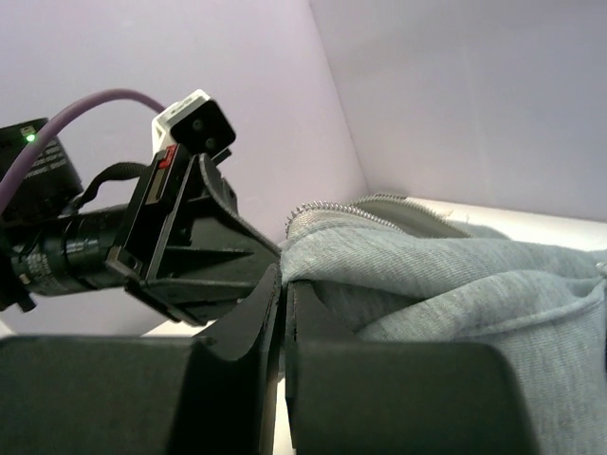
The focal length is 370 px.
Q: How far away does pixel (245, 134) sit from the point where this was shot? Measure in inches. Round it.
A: about 34 in
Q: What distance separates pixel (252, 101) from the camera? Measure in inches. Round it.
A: about 33 in
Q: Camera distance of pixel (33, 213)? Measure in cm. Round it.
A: about 23 cm
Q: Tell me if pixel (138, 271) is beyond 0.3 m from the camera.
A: no
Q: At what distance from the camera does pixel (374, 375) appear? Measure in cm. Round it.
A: about 3 cm
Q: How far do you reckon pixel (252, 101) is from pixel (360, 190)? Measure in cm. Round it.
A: about 38 cm
